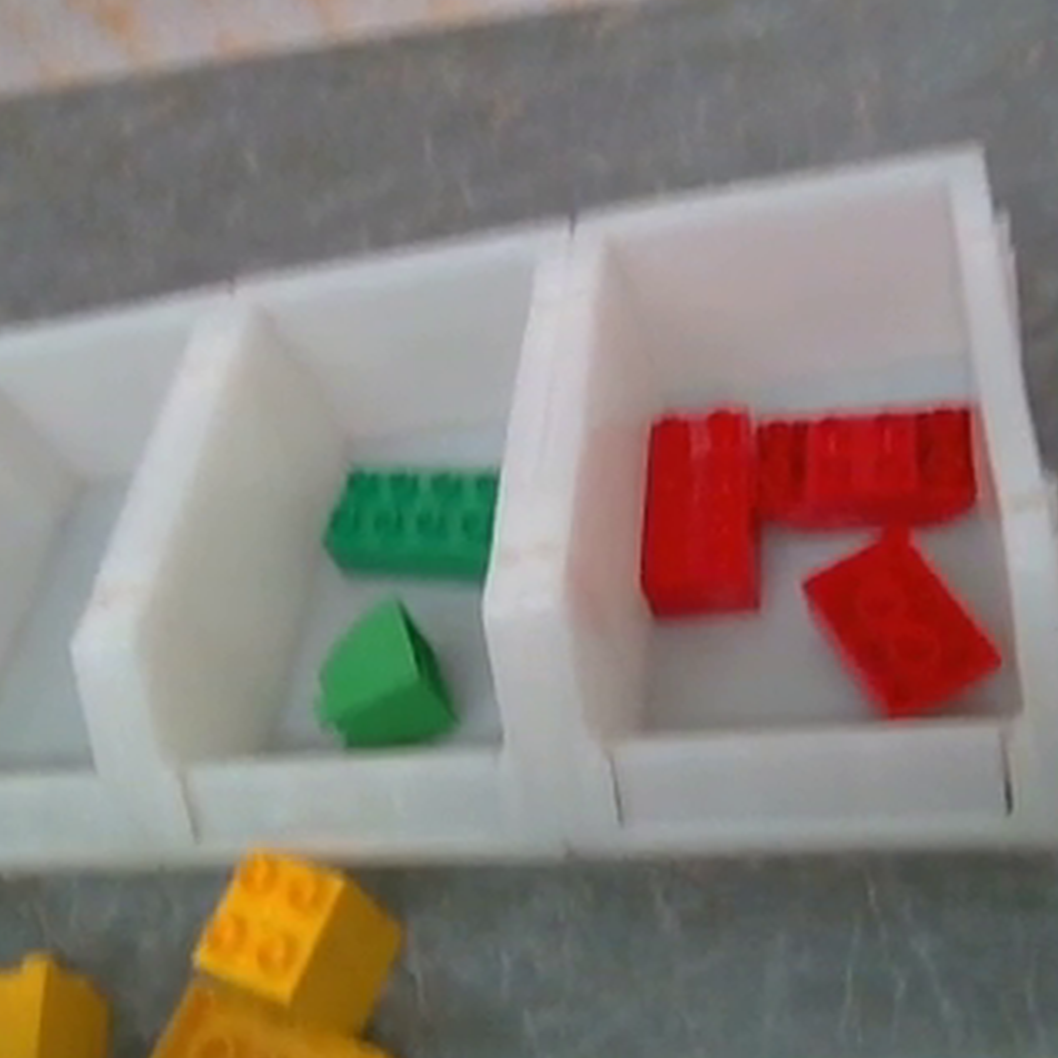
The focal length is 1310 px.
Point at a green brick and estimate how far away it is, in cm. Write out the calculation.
Location: (405, 522)
Edge pixels: (407, 574), (414, 467)
Size in the image = sqrt((414 - 407)^2 + (574 - 467)^2) = 107 px
Physical size: about 3.5 cm
Depth = focal length * physical size / size in the image = 1310 * 3.5 / 107 = 42.9 cm
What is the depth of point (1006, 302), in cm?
33.2
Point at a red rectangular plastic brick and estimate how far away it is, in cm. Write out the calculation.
Location: (702, 455)
Edge pixels: (696, 419), (701, 613)
Size in the image = sqrt((701 - 696)^2 + (613 - 419)^2) = 194 px
Physical size: about 6.0 cm
Depth = focal length * physical size / size in the image = 1310 * 6.0 / 194 = 40.5 cm
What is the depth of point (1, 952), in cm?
39.2
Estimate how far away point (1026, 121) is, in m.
0.484
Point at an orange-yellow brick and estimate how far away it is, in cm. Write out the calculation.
Location: (295, 939)
Edge pixels: (220, 899), (383, 977)
Size in the image = sqrt((383 - 220)^2 + (977 - 899)^2) = 181 px
Physical size: about 4.7 cm
Depth = focal length * physical size / size in the image = 1310 * 4.7 / 181 = 34.0 cm
